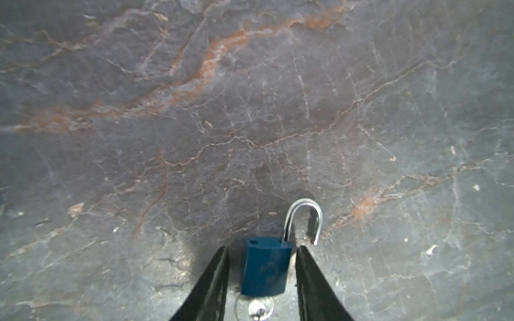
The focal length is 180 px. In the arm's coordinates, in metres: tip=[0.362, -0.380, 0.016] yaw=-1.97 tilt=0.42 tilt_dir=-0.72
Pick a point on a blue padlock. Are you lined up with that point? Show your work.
Blue padlock: pixel (264, 268)
Where the gripper would land: (258, 258)
Gap right in the image ≈ 0.003 m
Gap up in the image ≈ -0.001 m
Image right, in the arm's axes = (cos(yaw), sin(yaw)) = (cos(-1.97), sin(-1.97)) = (-0.389, -0.921)
Image up, in the arm's axes = (-sin(yaw), cos(yaw)) = (0.921, -0.389)
Move = gap right * image right + gap up * image up = 0.003 * (-0.389, -0.921) + (-0.001) * (0.921, -0.389) = (-0.002, -0.002) m
Goal = tip + move = (0.362, -0.380) + (-0.002, -0.002) = (0.360, -0.382) m
Distance to move = sqrt((-0.002)^2 + (-0.002)^2) = 0.003 m
Lined up (within 0.02 m)? 0.003 < 0.02, so yes
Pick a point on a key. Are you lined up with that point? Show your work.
Key: pixel (257, 309)
Where the gripper would land: (258, 258)
Gap right in the image ≈ 0.000 m
Gap up in the image ≈ -0.031 m
Image right, in the arm's axes = (cos(yaw), sin(yaw)) = (cos(-1.97), sin(-1.97)) = (-0.389, -0.921)
Image up, in the arm's axes = (-sin(yaw), cos(yaw)) = (0.921, -0.389)
Move = gap right * image right + gap up * image up = 0.000 * (-0.389, -0.921) + (-0.031) * (0.921, -0.389) = (-0.029, 0.012) m
Goal = tip + move = (0.362, -0.380) + (-0.029, 0.012) = (0.333, -0.368) m
Distance to move = sqrt((-0.029)^2 + 0.012^2) = 0.031 m
Lined up (within 0.02 m)? 0.031 >= 0.02, so no
